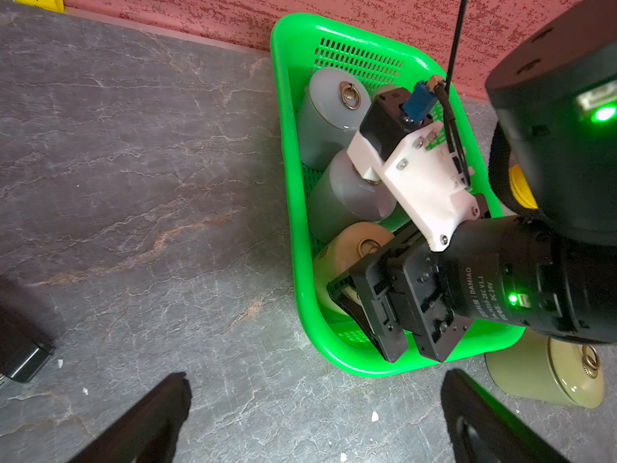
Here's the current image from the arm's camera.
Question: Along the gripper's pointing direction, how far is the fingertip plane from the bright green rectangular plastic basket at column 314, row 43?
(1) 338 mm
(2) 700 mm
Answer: (1) 338 mm

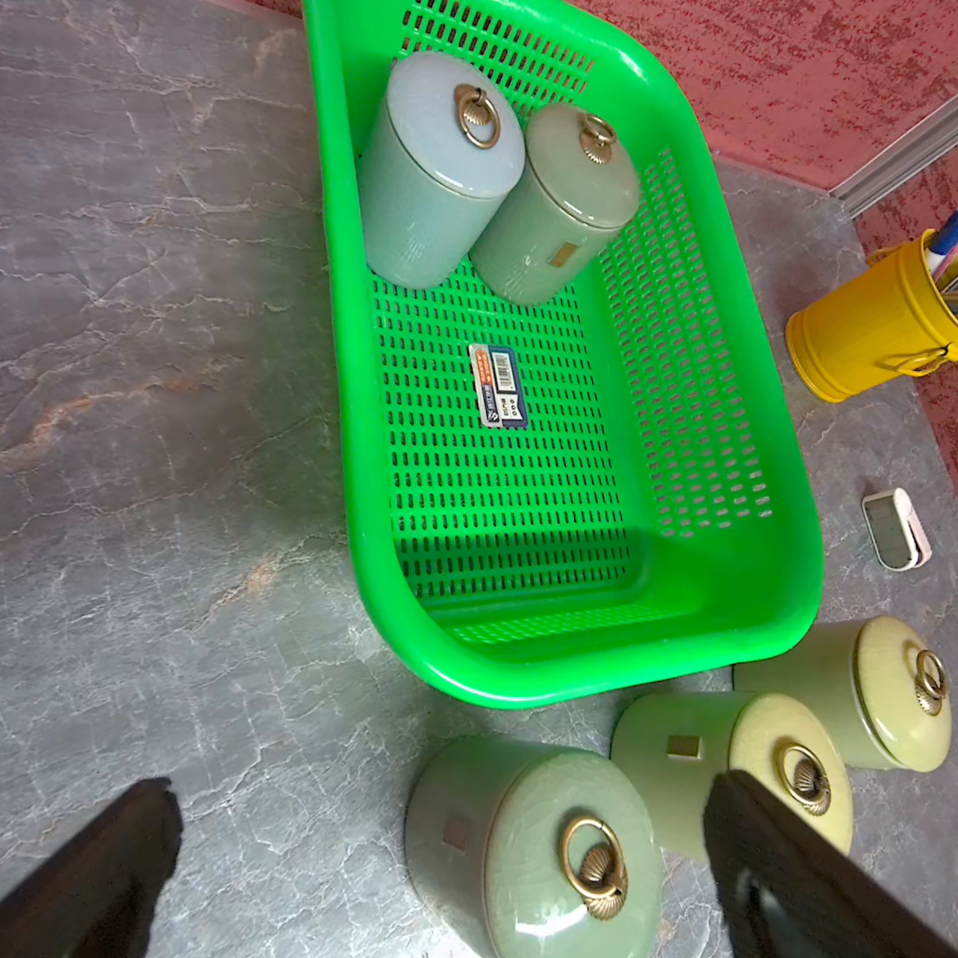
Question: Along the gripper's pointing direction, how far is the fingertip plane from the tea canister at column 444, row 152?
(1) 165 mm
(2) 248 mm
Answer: (2) 248 mm

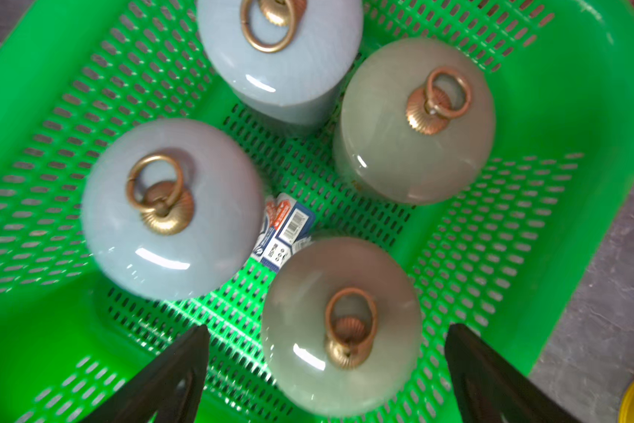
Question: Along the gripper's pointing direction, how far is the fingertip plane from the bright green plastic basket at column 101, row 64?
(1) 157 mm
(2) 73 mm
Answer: (2) 73 mm

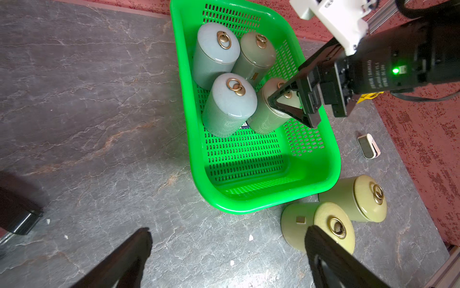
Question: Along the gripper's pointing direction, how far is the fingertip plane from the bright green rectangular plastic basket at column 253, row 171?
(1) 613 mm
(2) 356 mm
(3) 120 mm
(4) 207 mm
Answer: (4) 207 mm

